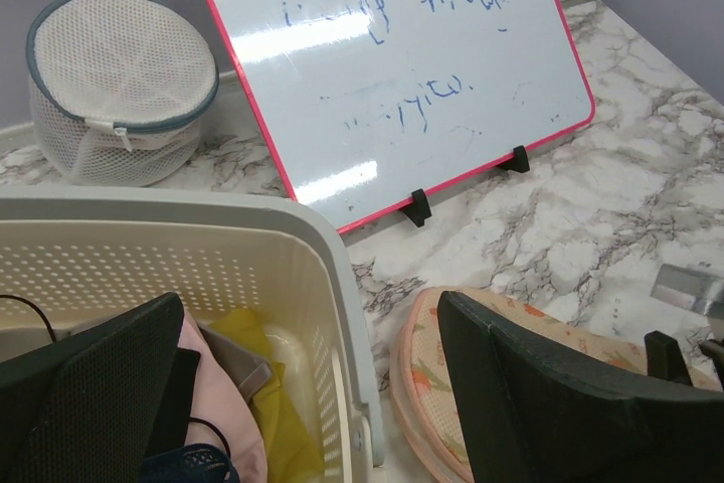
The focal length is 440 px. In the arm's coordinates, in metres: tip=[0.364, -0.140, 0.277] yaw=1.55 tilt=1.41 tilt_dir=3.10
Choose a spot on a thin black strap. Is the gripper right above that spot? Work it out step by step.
Thin black strap: at (14, 297)
Spot straight below the gripper: (296, 409)
Offset right in the picture ≈ -0.205 m
Offset up in the picture ≈ 0.070 m
Picture right, in the arm's axes = (cos(yaw), sin(yaw)) = (cos(1.55), sin(1.55)) = (0.021, 1.000)
Picture up, in the arm's axes = (-sin(yaw), cos(yaw)) = (-1.000, 0.021)
Move = offset right × picture right + offset up × picture up = -0.205 × (0.021, 1.000) + 0.070 × (-1.000, 0.021) = (-0.074, -0.204) m
New position = tip + move = (0.364, -0.140) + (-0.074, -0.204) = (0.290, -0.344) m
Length of the move = √((-0.074)² + (-0.204)²) = 0.217 m
Lined up (within 0.02 m)? 0.217 ≥ 0.02, so no
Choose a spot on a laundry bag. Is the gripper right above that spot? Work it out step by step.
Laundry bag: at (121, 60)
Spot straight below the gripper: (296, 409)
Offset right in the picture ≈ -0.174 m
Offset up in the picture ≈ 0.299 m
Picture right, in the arm's axes = (cos(yaw), sin(yaw)) = (cos(1.55), sin(1.55)) = (0.021, 1.000)
Picture up, in the arm's axes = (-sin(yaw), cos(yaw)) = (-1.000, 0.021)
Move = offset right × picture right + offset up × picture up = -0.174 × (0.021, 1.000) + 0.299 × (-1.000, 0.021) = (-0.303, -0.168) m
New position = tip + move = (0.364, -0.140) + (-0.303, -0.168) = (0.061, -0.308) m
Length of the move = √((-0.303)² + (-0.168)²) = 0.346 m
Lined up (within 0.02 m)? 0.346 ≥ 0.02, so no
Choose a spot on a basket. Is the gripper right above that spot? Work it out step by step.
Basket: at (85, 249)
Spot straight below the gripper: (296, 409)
Offset right in the picture ≈ -0.141 m
Offset up in the picture ≈ 0.084 m
Picture right, in the arm's axes = (cos(yaw), sin(yaw)) = (cos(1.55), sin(1.55)) = (0.021, 1.000)
Picture up, in the arm's axes = (-sin(yaw), cos(yaw)) = (-1.000, 0.021)
Move = offset right × picture right + offset up × picture up = -0.141 × (0.021, 1.000) + 0.084 × (-1.000, 0.021) = (-0.087, -0.139) m
New position = tip + move = (0.364, -0.140) + (-0.087, -0.139) = (0.277, -0.279) m
Length of the move = √((-0.087)² + (-0.139)²) = 0.164 m
Lined up (within 0.02 m)? 0.164 ≥ 0.02, so no
